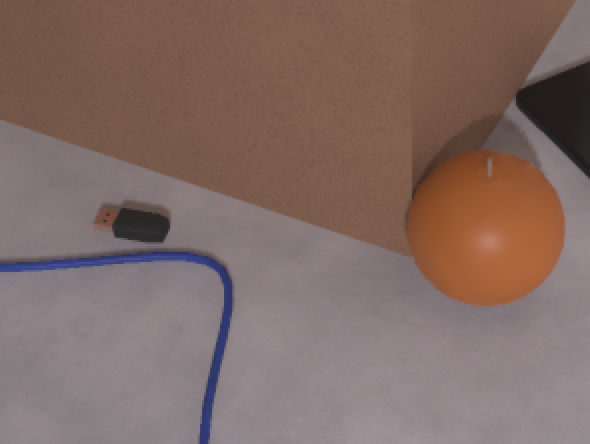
measured depth of the plug at pixel [133, 225] ... 71.9 cm
measured depth of pixel [349, 123] ... 65.8 cm
measured depth of pixel [15, 373] ... 66.6 cm
measured depth of pixel [523, 81] ... 79.6 cm
measured depth of pixel [573, 233] ... 70.8 cm
measured depth of pixel [231, 41] ... 66.1 cm
depth to pixel [17, 177] ... 76.7 cm
